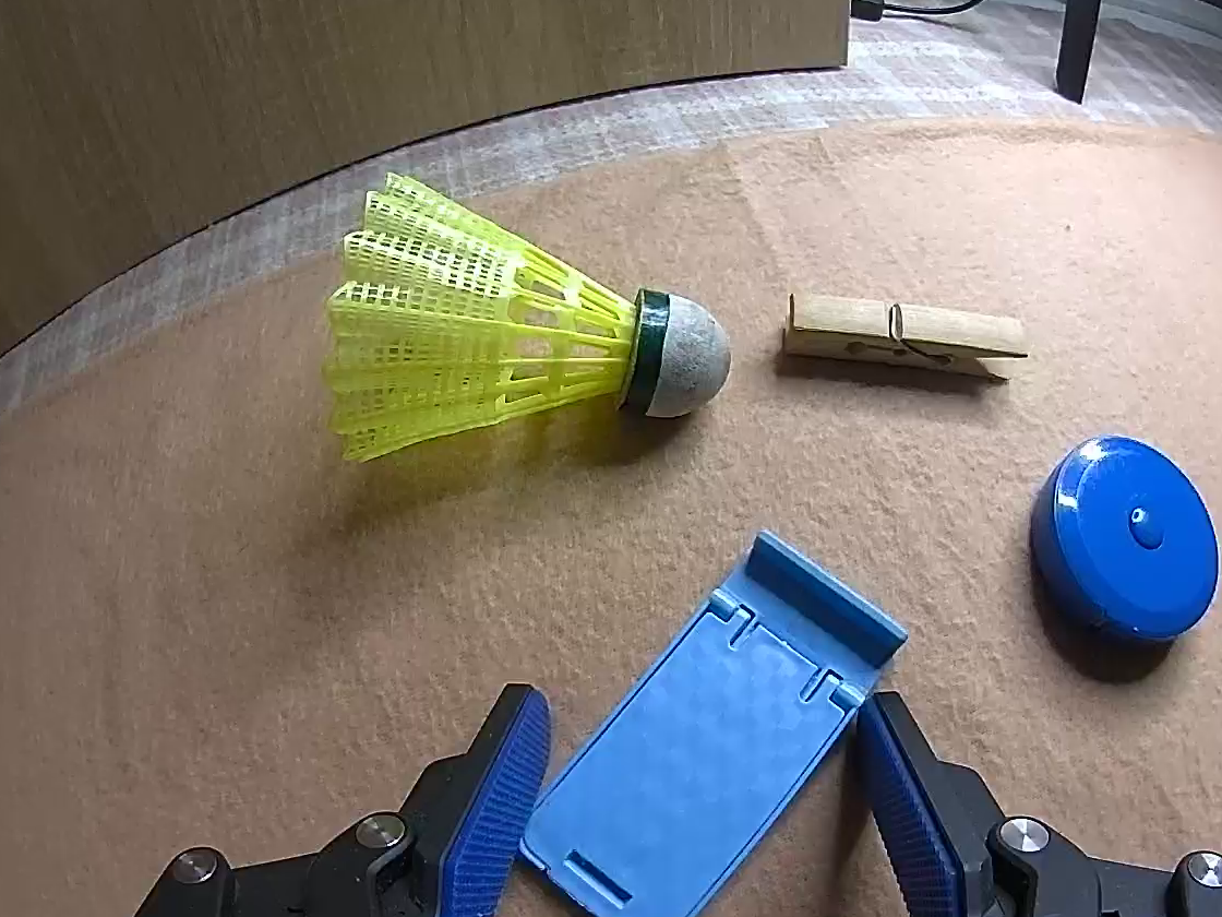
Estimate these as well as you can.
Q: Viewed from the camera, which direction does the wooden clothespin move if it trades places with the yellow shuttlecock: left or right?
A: left
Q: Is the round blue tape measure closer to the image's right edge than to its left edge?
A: yes
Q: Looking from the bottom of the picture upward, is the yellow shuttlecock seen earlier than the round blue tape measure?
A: no
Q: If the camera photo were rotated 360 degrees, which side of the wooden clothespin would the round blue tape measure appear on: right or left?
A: right
